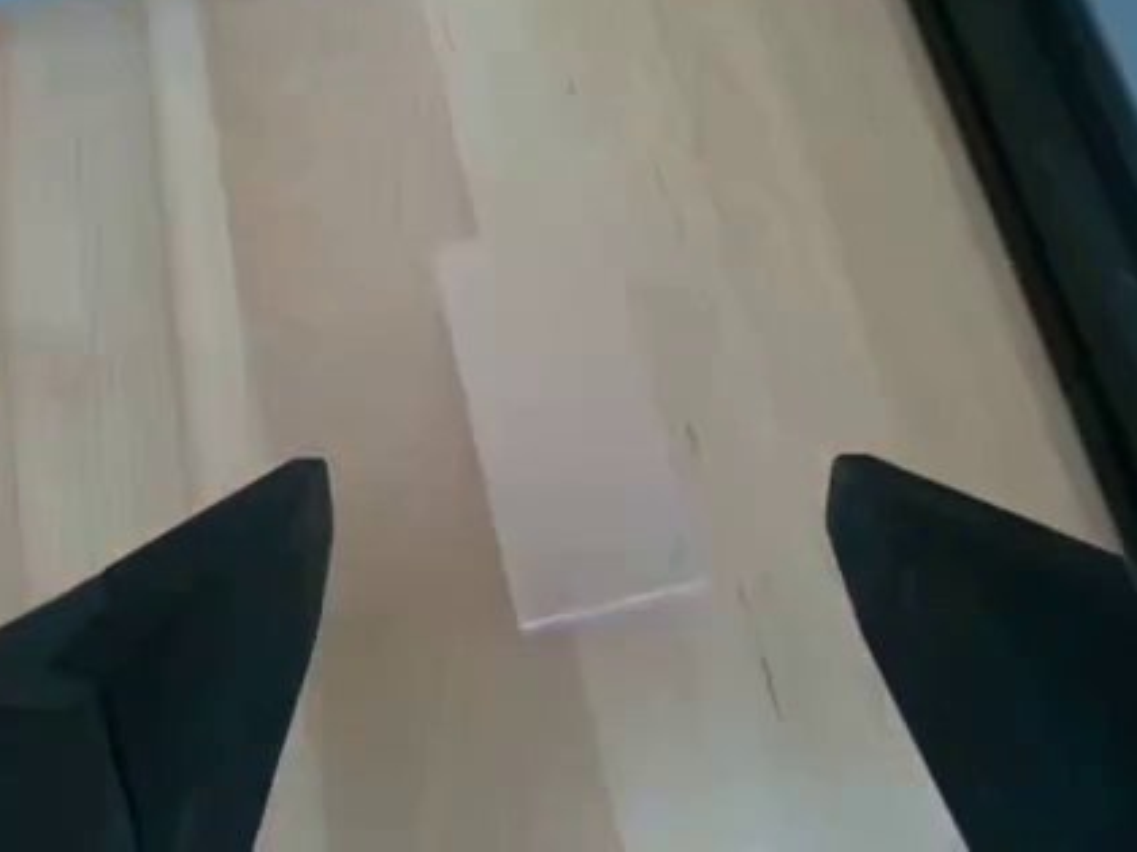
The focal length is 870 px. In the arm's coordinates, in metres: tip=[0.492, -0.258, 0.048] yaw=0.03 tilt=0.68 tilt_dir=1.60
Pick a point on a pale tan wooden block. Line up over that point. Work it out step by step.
Pale tan wooden block: pixel (564, 461)
Going straight down, the gripper lands at: (551, 538)
Gap right in the picture ≈ 0.002 m
Gap up in the picture ≈ 0.013 m
Picture right, in the arm's axes = (cos(yaw), sin(yaw)) = (cos(0.03), sin(0.03)) = (1.000, 0.030)
Picture up, in the arm's axes = (-sin(yaw), cos(yaw)) = (-0.030, 1.000)
Move = gap right × picture right + gap up × picture up = 0.002 × (1.000, 0.030) + 0.013 × (-0.030, 1.000) = (0.002, 0.013) m
Target = tip + move = (0.492, -0.258) + (0.002, 0.013) = (0.494, -0.245) m
Distance to move = √(0.002² + 0.013²) = 0.013 m
Lined up before moving (within 0.02 m)? 0.013 < 0.02, so yes
